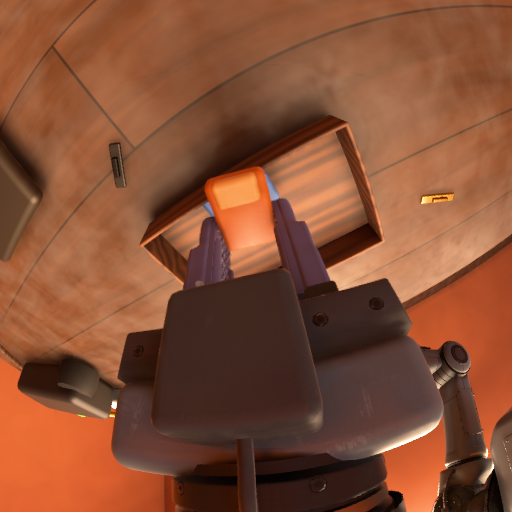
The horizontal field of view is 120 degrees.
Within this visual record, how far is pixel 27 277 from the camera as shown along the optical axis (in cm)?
22.3

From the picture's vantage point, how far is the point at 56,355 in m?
0.36

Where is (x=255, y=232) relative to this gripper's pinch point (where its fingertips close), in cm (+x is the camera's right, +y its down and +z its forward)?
(0.4, 0.6, -1.2)

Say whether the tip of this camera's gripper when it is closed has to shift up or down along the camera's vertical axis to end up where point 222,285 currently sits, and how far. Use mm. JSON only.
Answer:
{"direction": "down", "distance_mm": 27}

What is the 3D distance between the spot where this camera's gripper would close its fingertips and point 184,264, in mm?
88

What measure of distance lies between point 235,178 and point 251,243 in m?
0.04

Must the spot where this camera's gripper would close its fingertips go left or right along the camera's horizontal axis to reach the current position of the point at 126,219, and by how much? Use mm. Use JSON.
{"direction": "left", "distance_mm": 110}

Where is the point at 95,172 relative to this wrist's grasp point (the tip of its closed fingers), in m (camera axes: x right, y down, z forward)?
(-0.126, -0.048, 0.005)

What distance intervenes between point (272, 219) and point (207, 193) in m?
0.04

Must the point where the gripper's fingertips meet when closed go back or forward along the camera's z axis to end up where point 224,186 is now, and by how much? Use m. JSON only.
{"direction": "back", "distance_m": 0.037}

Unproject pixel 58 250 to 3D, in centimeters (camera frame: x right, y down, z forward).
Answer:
(-21.3, -0.6, 20.4)

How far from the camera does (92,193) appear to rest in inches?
6.80

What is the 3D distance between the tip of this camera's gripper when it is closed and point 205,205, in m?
0.04

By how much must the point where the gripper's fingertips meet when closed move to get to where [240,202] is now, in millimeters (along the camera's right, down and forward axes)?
(-4, -8, -31)

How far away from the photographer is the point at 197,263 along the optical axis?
117 mm

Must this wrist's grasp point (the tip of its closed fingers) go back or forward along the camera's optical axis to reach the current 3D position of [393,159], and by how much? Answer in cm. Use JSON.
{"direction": "forward", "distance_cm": 2.0}

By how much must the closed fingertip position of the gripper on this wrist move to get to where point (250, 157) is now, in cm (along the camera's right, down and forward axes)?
(0.0, -5.1, 0.9)

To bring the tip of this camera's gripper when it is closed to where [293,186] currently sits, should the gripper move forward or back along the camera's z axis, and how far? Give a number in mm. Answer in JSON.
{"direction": "forward", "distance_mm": 27}

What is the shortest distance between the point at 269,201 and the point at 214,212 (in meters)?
0.03

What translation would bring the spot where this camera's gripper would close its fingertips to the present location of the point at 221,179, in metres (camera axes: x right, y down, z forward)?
(-0.014, -0.021, -0.031)
